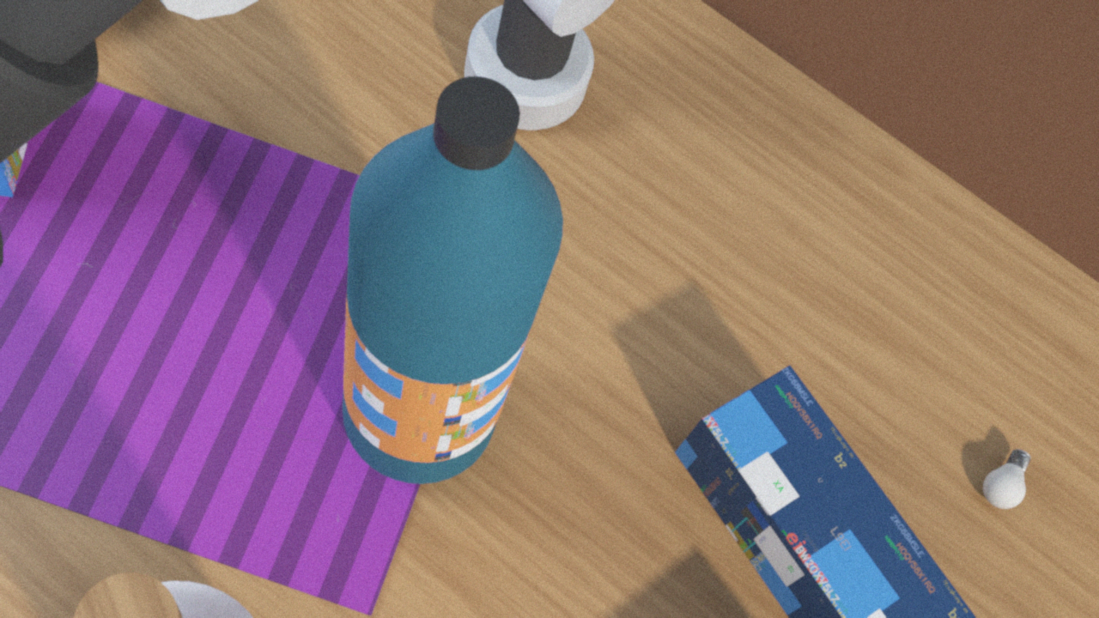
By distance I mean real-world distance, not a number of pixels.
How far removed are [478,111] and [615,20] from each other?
17.53 inches

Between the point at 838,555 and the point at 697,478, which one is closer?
the point at 838,555

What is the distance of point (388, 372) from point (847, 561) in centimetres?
27.0

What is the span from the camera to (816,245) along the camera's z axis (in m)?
0.82

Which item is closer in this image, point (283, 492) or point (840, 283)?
point (283, 492)

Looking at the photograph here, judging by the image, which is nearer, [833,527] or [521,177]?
[521,177]

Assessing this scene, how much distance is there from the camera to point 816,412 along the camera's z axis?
0.71 meters

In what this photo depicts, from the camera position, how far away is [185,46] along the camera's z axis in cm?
81.2

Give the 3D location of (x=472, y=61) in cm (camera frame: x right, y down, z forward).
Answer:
(-4.8, -15.6, 80.3)

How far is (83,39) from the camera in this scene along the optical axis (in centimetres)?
38.2

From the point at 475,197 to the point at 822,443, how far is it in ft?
1.01

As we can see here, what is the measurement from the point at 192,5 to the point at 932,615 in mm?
495

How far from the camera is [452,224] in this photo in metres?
0.48

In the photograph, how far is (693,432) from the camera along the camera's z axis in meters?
0.71

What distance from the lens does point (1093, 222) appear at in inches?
69.76

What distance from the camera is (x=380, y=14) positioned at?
0.85 meters

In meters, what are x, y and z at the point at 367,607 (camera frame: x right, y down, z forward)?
(-0.097, 0.160, 0.682)

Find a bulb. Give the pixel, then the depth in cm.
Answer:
[1007, 481], 75.0 cm
